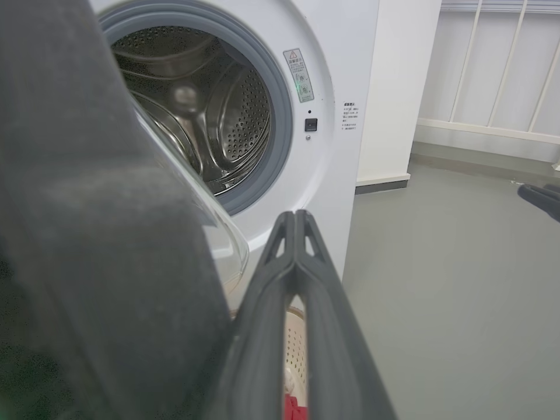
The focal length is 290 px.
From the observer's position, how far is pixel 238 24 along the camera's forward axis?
396 millimetres

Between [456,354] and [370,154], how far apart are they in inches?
32.91

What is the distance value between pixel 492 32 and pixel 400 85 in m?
0.632

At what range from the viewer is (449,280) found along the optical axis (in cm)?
80.8

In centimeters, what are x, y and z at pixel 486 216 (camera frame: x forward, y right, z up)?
(109.3, 83.5, -2.8)

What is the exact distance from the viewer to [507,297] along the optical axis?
2.432 ft

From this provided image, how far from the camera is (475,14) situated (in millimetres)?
1250

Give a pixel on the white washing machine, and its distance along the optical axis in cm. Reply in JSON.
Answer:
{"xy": [333, 70], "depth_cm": 44.2}

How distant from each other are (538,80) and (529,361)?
1282mm

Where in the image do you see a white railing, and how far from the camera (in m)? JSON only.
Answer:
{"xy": [542, 137], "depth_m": 1.239}

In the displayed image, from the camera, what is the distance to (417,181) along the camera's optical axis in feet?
4.554

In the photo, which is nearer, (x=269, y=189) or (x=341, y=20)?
(x=341, y=20)

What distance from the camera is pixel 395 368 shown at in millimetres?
600

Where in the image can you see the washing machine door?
[219,232]

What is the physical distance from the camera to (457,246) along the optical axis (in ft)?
3.078

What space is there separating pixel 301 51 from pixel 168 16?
189 millimetres

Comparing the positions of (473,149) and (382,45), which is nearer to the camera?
(382,45)

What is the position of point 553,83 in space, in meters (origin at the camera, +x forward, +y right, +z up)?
(1.148, 1.238, 0.573)

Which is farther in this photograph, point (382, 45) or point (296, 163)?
point (382, 45)

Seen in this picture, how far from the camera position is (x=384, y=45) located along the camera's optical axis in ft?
3.326
